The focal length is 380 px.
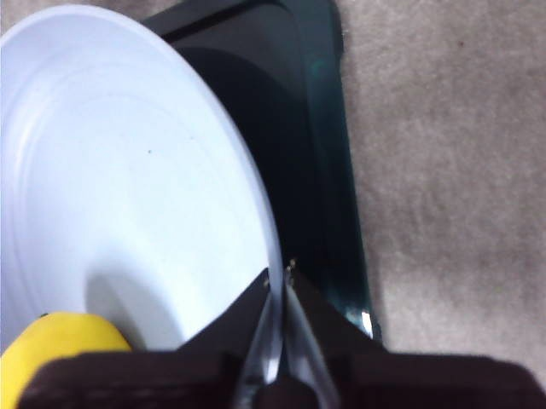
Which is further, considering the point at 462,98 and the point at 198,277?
the point at 198,277

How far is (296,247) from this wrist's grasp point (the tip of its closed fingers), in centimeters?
1.7

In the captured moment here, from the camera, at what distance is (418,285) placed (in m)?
0.133

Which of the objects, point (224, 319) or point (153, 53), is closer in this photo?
point (224, 319)

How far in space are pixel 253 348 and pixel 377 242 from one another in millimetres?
68

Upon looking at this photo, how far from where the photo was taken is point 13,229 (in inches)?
8.14

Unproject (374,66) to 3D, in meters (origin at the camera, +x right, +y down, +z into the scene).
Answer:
(0.032, -0.046, 0.130)

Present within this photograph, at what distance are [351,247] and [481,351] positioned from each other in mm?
53

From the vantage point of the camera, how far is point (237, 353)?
0.254 feet

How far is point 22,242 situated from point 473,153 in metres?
0.220

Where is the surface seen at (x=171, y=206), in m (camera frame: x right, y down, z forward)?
(-0.047, 0.001, 0.166)

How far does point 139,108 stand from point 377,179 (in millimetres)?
101

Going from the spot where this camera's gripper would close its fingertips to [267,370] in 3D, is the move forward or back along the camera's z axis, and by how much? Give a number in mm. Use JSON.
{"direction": "back", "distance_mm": 21}

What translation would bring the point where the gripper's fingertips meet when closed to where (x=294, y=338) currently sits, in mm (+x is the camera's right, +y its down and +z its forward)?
(4, 12, -25)

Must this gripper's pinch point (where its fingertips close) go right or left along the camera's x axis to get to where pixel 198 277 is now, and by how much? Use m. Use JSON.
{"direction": "left", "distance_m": 0.035}

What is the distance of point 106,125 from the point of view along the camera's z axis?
172mm

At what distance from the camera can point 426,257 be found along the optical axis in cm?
13.0

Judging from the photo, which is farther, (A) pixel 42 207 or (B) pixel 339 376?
(A) pixel 42 207

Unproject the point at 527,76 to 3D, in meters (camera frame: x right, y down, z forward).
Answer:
(0.071, -0.036, 0.110)

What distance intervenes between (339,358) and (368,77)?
9.7 cm

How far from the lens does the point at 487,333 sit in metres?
0.124

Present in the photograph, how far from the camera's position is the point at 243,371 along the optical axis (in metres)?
0.077

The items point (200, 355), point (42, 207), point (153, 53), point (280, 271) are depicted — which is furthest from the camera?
point (42, 207)

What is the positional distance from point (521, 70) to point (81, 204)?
19.0 centimetres

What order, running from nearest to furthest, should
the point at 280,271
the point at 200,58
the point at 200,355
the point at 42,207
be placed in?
1. the point at 200,355
2. the point at 280,271
3. the point at 200,58
4. the point at 42,207

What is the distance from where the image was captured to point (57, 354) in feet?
0.497

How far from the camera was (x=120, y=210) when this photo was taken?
7.12 inches
